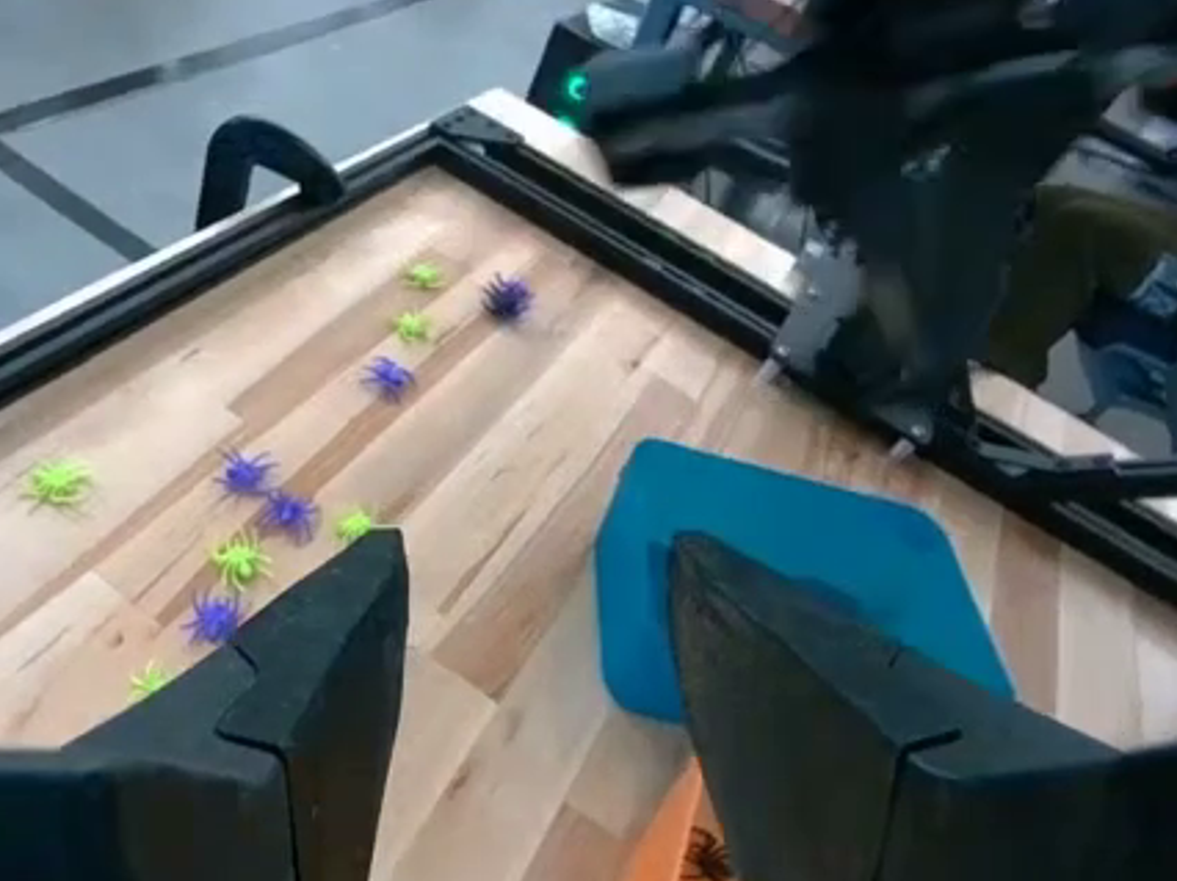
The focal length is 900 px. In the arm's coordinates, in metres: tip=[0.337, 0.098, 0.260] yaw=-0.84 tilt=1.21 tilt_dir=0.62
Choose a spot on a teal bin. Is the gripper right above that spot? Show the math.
Teal bin: pixel (855, 542)
Where the gripper would land: below the image
Offset right in the image ≈ 0.280 m
Offset up in the image ≈ 0.258 m
Image right, in the arm's axes = (cos(yaw), sin(yaw)) = (cos(-0.84), sin(-0.84)) = (0.667, -0.745)
Image up, in the arm's axes = (-sin(yaw), cos(yaw)) = (0.745, 0.667)
Move = offset right * image right + offset up * image up = 0.280 * (0.667, -0.745) + 0.258 * (0.745, 0.667) = (0.379, -0.037) m
New position = tip + move = (0.337, 0.098) + (0.379, -0.037) = (0.716, 0.061) m
Length of the move = sqrt(0.379^2 + (-0.037)^2) = 0.381 m
Lined up (within 0.02 m)? 0.381 >= 0.02, so no
